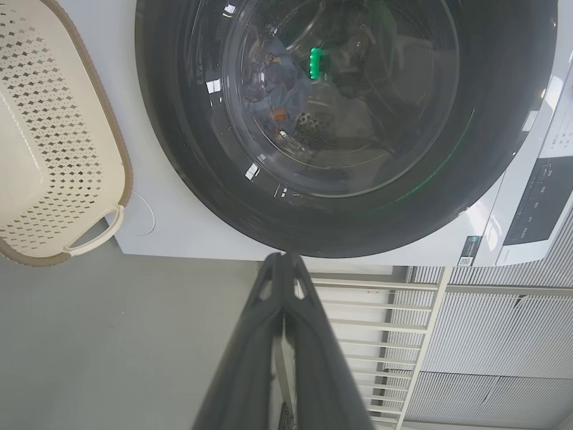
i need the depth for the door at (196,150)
38.7 cm.
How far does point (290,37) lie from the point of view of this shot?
43.4 cm.
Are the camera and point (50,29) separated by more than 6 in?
Yep.
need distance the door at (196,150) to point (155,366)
62.4 cm.
